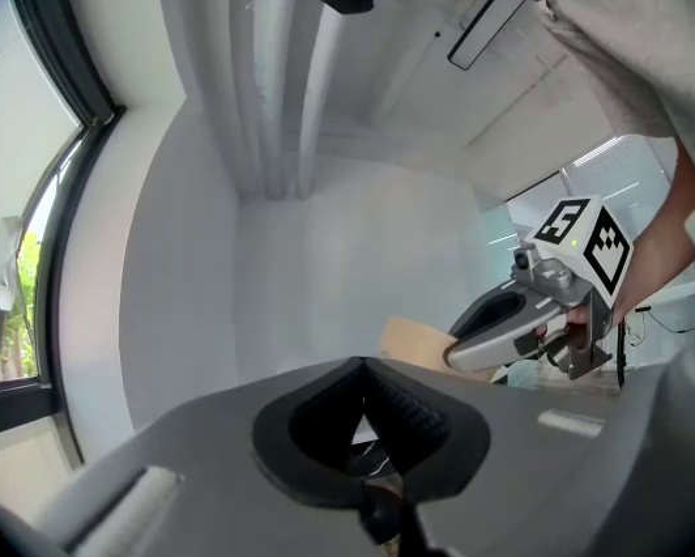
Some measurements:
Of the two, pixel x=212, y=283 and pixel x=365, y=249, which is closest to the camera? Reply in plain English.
Weighing pixel x=212, y=283 against pixel x=365, y=249 for camera distance, the nearer is pixel x=212, y=283.
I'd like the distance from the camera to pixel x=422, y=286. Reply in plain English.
Pixel x=422, y=286 sits 1.56 m from the camera.
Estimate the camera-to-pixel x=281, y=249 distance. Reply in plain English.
Pixel x=281, y=249 sits 1.35 m from the camera.
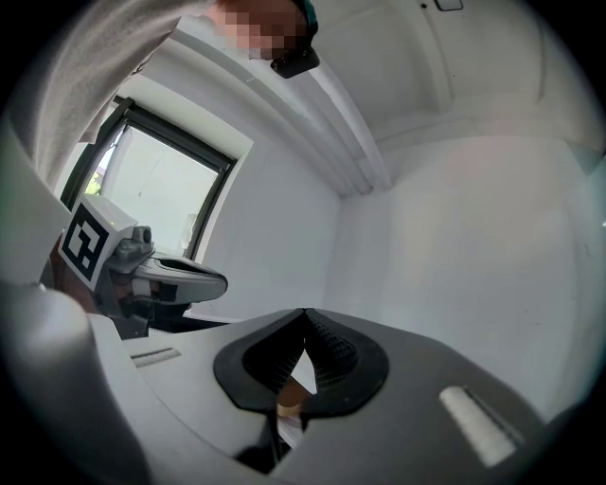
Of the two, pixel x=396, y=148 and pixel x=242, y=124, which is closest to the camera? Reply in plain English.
Weighing pixel x=396, y=148 against pixel x=242, y=124 for camera distance, the nearer is pixel x=242, y=124.
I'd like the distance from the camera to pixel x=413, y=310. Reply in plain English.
Pixel x=413, y=310 sits 0.70 m from the camera.
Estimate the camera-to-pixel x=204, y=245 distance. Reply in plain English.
Pixel x=204, y=245 sits 0.63 m from the camera.
